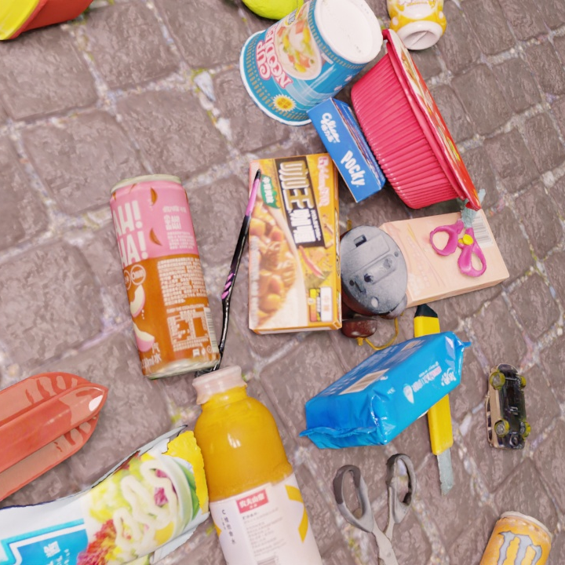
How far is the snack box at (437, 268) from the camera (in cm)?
75.6
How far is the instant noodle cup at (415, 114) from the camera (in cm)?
70.0
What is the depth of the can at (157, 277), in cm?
54.3
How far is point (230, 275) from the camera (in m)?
0.588
